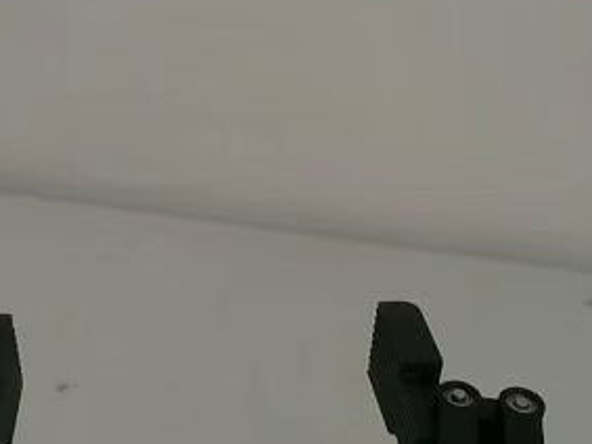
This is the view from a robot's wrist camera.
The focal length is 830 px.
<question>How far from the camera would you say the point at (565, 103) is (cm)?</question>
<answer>It's about 48.0 cm away.</answer>
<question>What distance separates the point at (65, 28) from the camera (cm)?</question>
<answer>That's 46.2 cm.</answer>
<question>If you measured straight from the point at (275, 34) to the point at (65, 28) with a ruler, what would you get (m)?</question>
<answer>approx 0.120 m</answer>
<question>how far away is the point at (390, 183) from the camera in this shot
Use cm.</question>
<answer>Maybe 51.0 cm.</answer>
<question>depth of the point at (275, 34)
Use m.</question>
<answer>That's 0.457 m.</answer>
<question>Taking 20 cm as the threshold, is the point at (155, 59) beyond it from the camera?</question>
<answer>yes</answer>
